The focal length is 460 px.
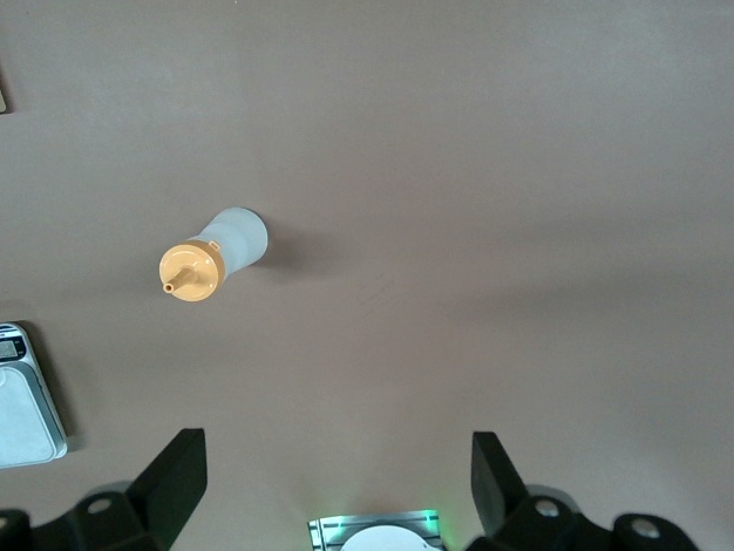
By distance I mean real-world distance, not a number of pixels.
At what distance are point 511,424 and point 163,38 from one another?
64.1cm

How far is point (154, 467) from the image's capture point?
0.124 metres

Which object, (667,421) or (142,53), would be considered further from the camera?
(667,421)

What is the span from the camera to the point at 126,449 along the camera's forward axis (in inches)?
25.54

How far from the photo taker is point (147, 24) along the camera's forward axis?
1.590ft

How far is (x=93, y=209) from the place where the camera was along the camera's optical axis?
547 millimetres

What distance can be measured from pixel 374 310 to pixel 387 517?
336mm

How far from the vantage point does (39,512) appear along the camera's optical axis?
685 mm

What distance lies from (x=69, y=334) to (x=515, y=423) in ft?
2.004

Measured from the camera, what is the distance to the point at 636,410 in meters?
0.613

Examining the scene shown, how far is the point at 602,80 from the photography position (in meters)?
0.492

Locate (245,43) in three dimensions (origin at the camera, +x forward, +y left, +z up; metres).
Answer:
(0.489, 0.131, 0.250)

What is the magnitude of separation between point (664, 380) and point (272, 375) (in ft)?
1.724

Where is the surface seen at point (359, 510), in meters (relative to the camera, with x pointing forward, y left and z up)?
(0.674, 0.011, -0.351)

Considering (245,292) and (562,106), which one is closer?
(562,106)

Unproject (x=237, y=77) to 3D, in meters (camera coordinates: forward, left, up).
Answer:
(0.499, 0.143, 0.218)

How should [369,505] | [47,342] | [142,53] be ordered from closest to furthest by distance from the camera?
1. [142,53]
2. [47,342]
3. [369,505]

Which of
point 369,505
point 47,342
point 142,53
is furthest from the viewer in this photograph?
point 369,505

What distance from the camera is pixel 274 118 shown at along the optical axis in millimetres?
511

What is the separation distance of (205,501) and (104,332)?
29.3 cm

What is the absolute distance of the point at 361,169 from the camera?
20.69 inches

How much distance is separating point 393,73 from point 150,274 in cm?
38.0
